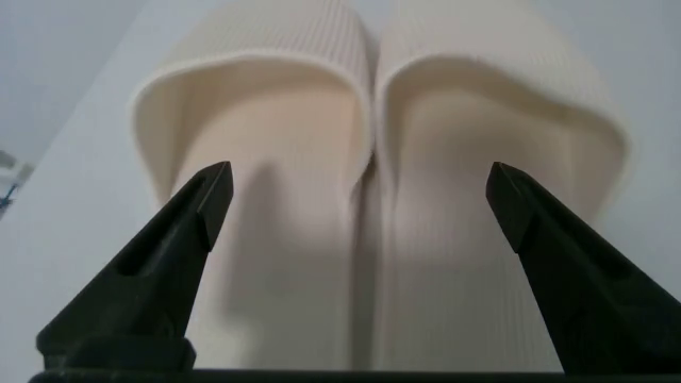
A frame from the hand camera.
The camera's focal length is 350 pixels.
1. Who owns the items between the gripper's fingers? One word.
Unknown
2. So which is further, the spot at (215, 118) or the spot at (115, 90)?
the spot at (115, 90)
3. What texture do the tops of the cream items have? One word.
Ribbed
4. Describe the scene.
Two cream-coloured items that look like open-fronted slippers sit side by side on a pale surface. Black gripper fingers reach in from the left and right edges. The view is close up and somewhat blurry.
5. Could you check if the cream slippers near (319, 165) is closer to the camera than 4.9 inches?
nope
